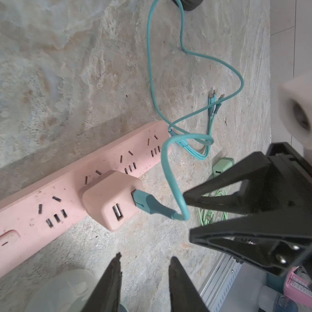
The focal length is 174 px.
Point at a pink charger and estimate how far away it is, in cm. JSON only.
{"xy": [109, 200], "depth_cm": 12.9}
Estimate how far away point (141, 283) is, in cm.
26.0
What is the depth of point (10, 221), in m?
0.124
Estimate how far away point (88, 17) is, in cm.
16.9
